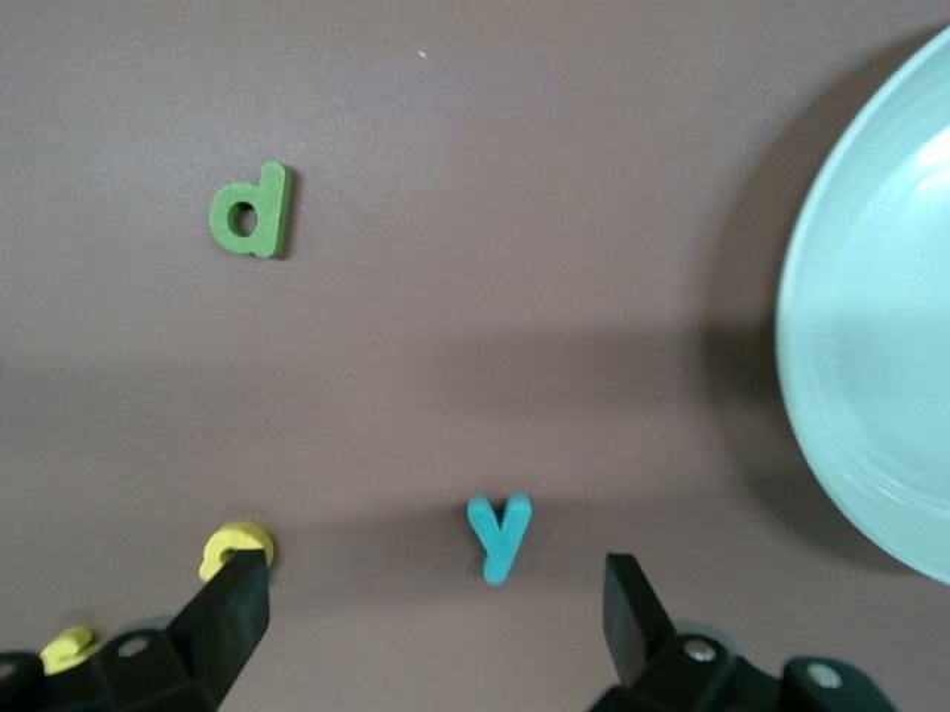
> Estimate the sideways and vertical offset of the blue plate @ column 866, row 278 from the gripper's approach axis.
144 millimeters to the right, 83 millimeters up.
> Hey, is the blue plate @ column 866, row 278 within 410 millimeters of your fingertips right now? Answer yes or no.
Yes.
